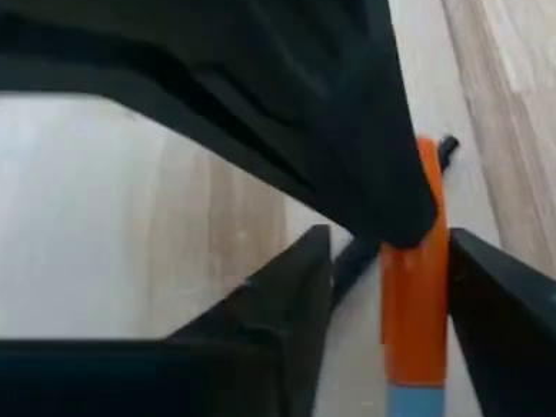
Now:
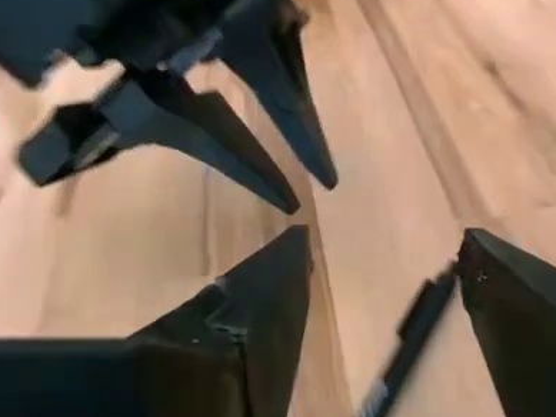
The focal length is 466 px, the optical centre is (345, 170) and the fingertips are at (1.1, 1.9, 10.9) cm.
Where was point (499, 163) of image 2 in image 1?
[532, 26]
